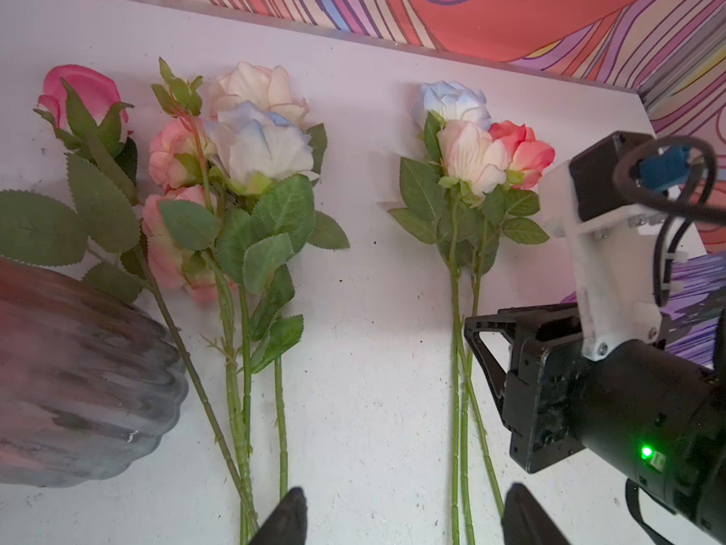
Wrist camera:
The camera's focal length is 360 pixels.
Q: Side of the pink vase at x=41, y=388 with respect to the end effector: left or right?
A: Left.
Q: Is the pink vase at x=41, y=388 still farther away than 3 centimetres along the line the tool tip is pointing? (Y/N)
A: Y.
